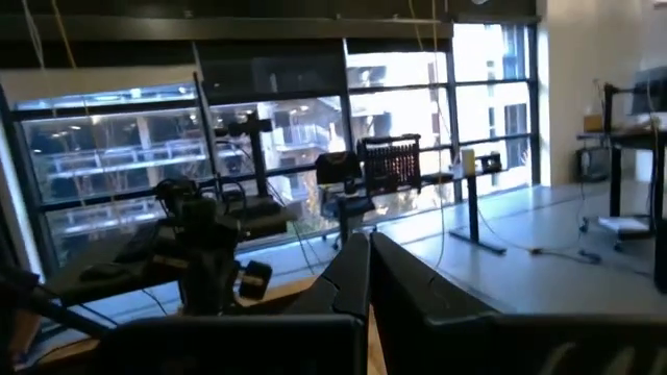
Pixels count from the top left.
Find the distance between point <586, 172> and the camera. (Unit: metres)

4.856 metres.

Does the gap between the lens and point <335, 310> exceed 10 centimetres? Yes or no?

No.

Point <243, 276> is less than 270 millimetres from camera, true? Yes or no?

No.

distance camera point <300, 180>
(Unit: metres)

3.997 metres.

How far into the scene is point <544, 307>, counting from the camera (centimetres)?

221.1 centimetres.

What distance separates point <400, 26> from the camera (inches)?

159.7 inches.

